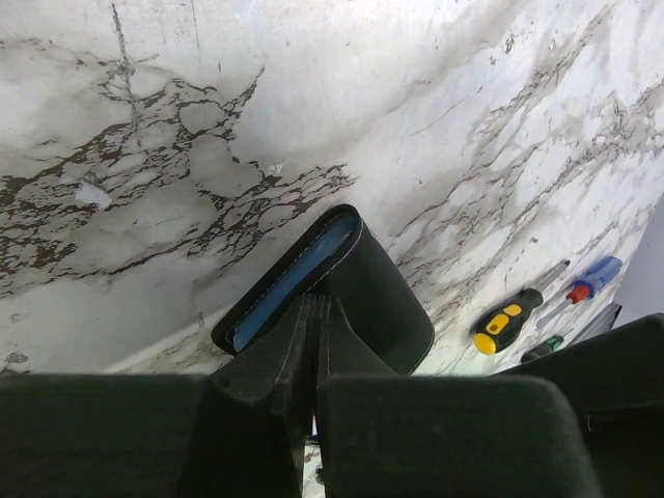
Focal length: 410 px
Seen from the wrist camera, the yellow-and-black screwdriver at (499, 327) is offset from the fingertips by 0.13 m to the right.
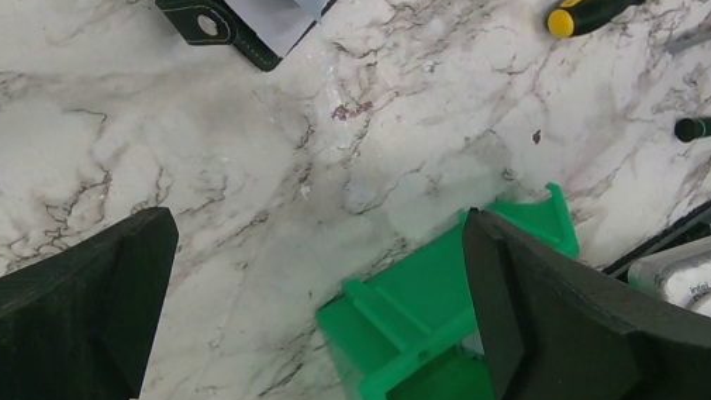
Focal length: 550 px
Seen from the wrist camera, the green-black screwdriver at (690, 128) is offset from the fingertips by 0.28 m to the right.
